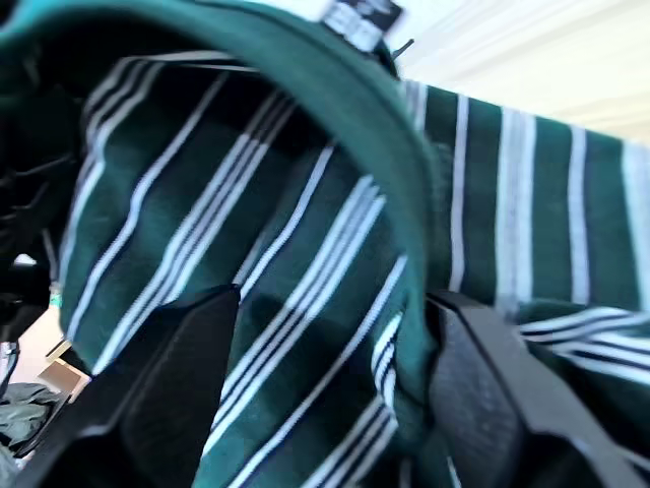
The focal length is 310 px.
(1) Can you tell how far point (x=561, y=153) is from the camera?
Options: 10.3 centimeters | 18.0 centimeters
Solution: 10.3 centimeters
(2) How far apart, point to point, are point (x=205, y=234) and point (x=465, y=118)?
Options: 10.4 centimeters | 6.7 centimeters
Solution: 10.4 centimeters
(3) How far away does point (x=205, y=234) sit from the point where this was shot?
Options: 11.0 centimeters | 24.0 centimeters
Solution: 11.0 centimeters
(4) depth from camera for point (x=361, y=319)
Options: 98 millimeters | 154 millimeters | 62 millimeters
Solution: 98 millimeters
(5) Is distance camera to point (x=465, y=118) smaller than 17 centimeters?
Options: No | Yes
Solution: Yes
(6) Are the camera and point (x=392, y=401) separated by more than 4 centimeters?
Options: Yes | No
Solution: Yes
